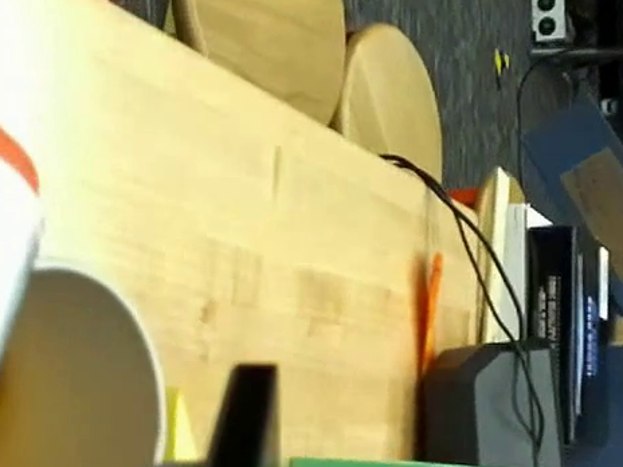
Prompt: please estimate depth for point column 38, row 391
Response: 25.1 cm

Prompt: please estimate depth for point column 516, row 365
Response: 63.4 cm

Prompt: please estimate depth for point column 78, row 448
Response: 24.6 cm

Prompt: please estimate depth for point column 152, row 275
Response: 38.9 cm

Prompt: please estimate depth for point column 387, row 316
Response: 57.8 cm

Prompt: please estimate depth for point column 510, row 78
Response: 383.9 cm

